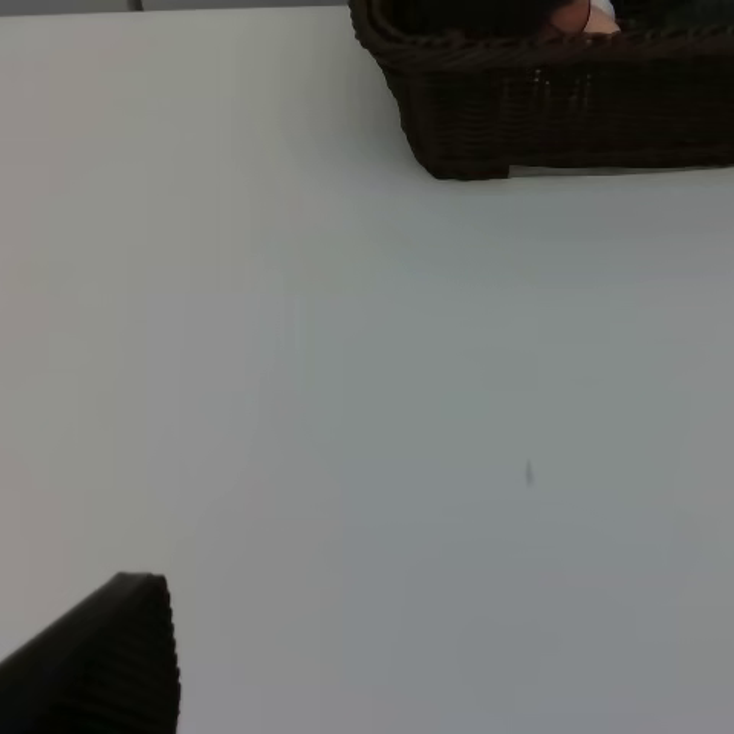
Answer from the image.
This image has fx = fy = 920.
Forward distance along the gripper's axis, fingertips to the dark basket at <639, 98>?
37.2 cm from the fingertips.

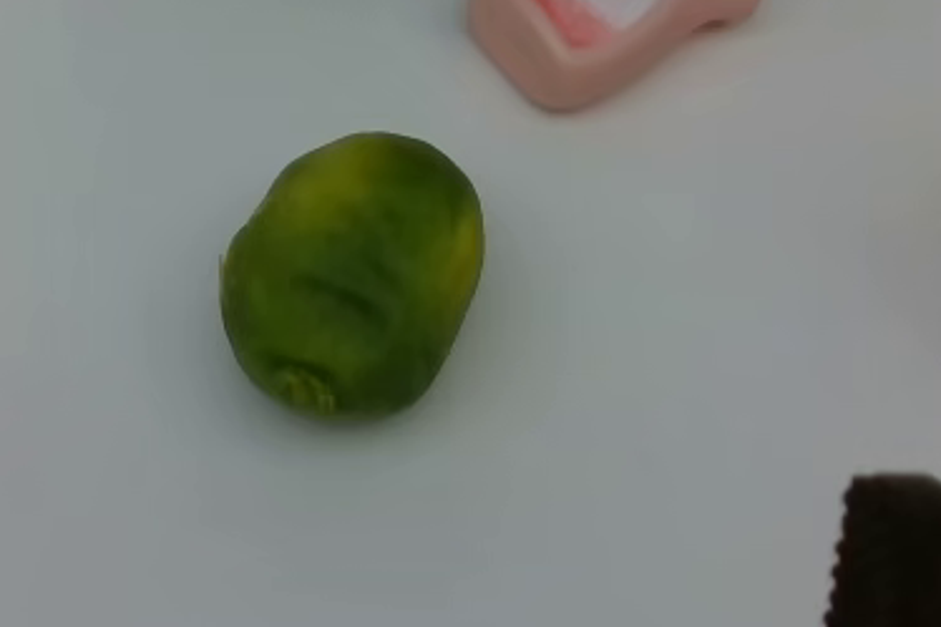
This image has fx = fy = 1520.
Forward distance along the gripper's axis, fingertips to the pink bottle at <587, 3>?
31.4 cm from the fingertips.

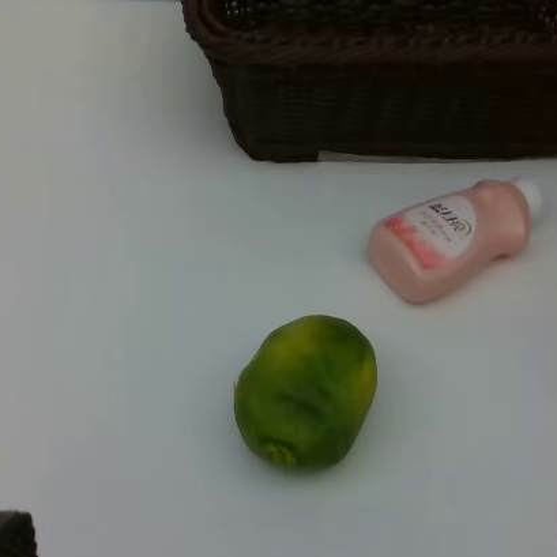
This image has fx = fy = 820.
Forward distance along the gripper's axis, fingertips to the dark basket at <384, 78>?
36.0 cm from the fingertips.

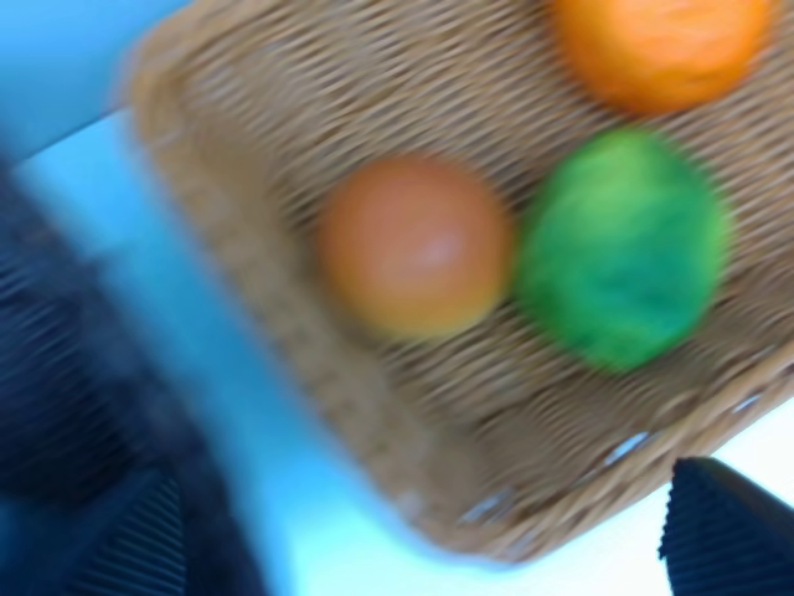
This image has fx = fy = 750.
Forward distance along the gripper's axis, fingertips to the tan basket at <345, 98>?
20.1 cm from the fingertips.

